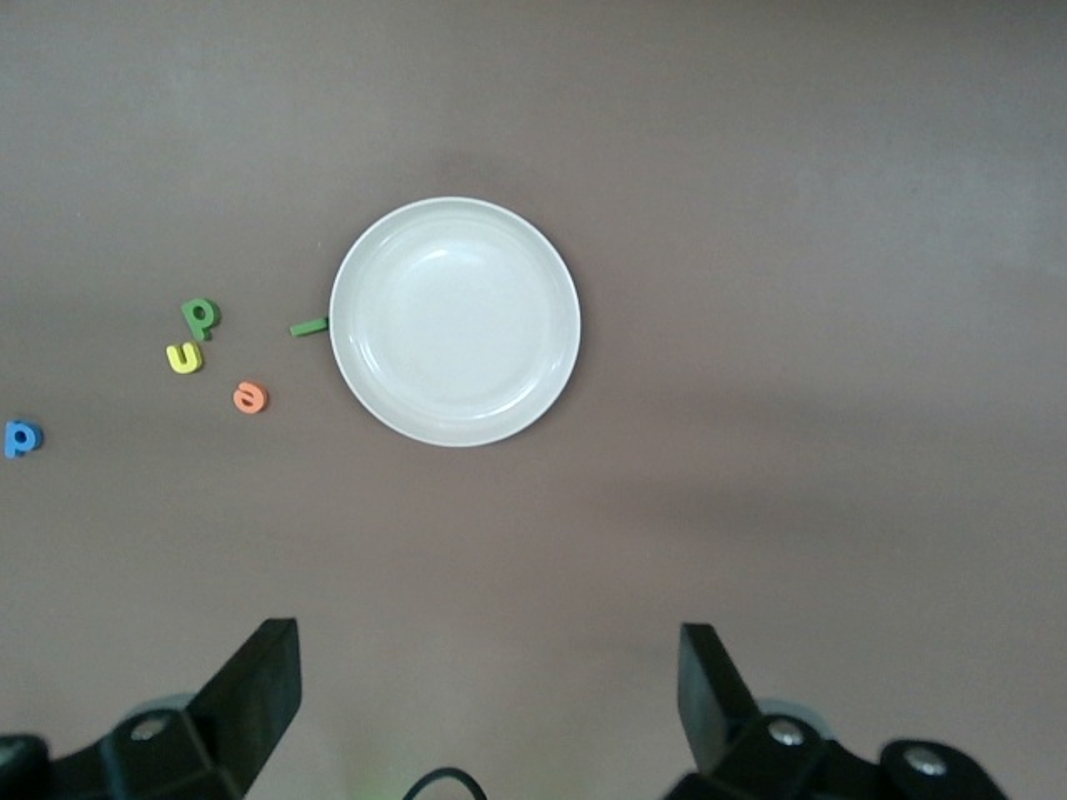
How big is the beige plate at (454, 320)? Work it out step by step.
Actual size ≈ 19.8 cm
Edge pixels: (330, 322), (581, 322)
Size in pixels = 581 − 330 = 251 px
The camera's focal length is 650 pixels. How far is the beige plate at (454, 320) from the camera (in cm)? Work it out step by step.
Distance = focal length × actual size / size in pixels = 650 × 19.8 / 251 = 51.3 cm
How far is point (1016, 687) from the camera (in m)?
0.599
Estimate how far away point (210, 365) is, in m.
0.546
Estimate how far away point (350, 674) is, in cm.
61.7
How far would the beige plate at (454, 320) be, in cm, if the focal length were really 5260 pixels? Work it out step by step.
Distance = focal length × actual size / size in pixels = 5260 × 19.8 / 251 = 414.9 cm
